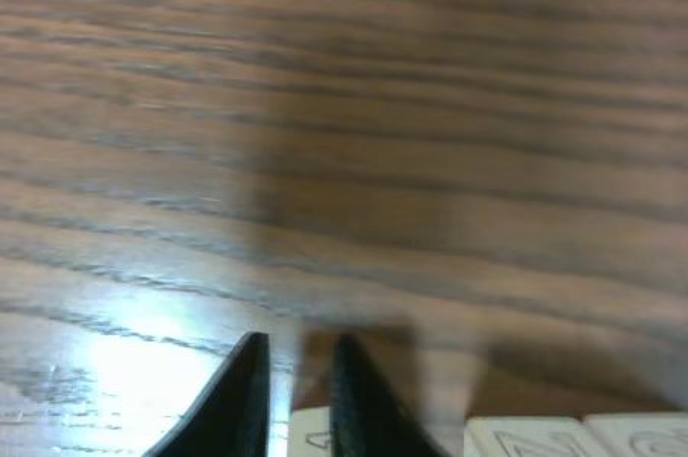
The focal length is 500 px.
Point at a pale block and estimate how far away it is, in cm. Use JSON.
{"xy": [511, 436], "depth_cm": 12.0}
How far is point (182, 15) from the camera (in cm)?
12.1
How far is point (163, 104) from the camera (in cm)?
12.3
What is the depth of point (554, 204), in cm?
12.4
